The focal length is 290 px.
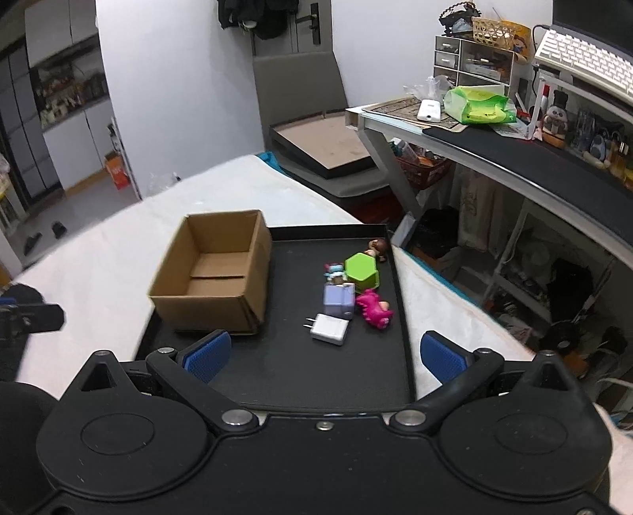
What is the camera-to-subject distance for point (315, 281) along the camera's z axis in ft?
1.654

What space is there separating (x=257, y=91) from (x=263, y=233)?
2.278 ft

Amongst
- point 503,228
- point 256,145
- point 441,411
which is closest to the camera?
point 441,411

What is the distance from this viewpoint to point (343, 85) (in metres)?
1.076

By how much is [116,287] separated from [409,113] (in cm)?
70.5

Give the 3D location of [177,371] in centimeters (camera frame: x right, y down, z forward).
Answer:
(-4.2, 3.2, 7.3)

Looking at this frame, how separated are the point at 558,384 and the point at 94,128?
3063 mm

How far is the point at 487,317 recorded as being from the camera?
41.7cm

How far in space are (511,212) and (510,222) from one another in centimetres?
2.9

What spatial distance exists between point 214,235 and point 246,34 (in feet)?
5.193

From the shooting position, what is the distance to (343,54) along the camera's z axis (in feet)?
3.254

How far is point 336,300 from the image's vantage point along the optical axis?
42.5 centimetres

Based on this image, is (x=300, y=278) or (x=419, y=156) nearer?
(x=300, y=278)

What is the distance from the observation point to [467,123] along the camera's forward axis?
45.4 cm

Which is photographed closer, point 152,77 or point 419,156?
point 419,156

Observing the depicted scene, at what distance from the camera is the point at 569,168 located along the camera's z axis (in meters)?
0.359

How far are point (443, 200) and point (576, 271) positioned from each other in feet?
1.687

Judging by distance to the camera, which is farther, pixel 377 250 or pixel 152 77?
pixel 152 77

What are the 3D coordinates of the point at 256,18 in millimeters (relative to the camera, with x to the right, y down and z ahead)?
(-326, -1157, 1035)

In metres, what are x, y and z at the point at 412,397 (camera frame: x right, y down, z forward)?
(0.113, 0.178, 0.341)

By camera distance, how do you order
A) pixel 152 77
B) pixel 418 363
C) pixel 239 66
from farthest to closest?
pixel 239 66, pixel 152 77, pixel 418 363

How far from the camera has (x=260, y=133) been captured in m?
1.850

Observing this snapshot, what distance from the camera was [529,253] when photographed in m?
0.671
